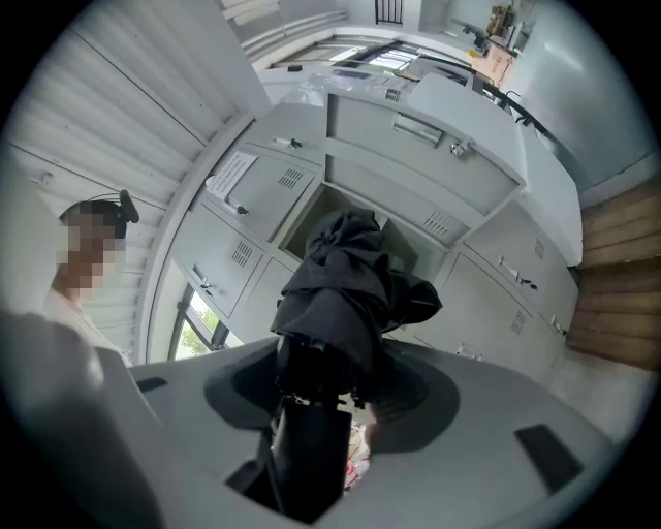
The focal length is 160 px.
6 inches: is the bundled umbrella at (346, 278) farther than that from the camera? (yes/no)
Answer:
No
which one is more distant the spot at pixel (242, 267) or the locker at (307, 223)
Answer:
The locker at (307, 223)
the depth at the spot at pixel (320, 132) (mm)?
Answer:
467 millimeters
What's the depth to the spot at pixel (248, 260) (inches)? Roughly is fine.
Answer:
18 inches
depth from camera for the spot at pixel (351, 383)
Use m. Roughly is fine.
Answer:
0.08 meters
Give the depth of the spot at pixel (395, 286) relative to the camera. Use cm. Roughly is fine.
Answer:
11 centimeters
